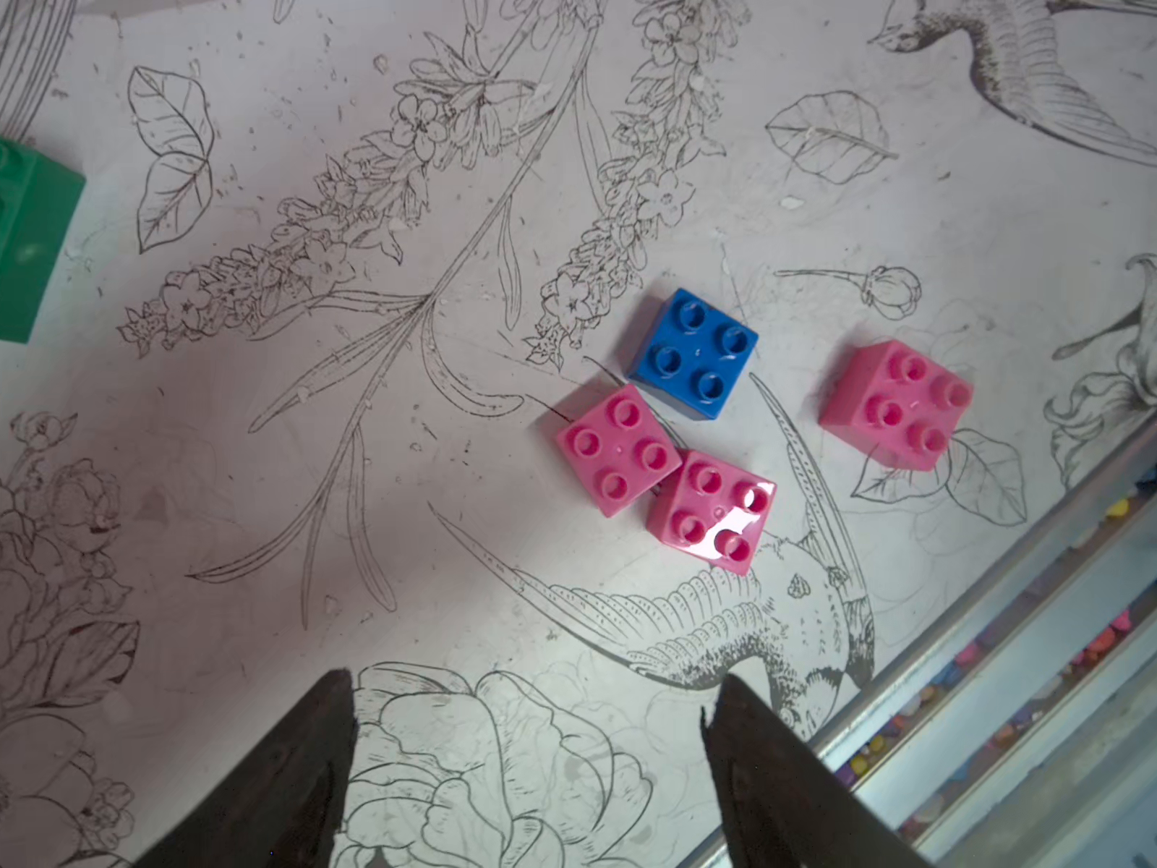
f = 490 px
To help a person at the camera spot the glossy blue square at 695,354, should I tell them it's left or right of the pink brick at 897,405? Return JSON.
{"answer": "left"}
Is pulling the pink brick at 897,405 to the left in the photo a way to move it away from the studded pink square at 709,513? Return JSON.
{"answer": "no"}
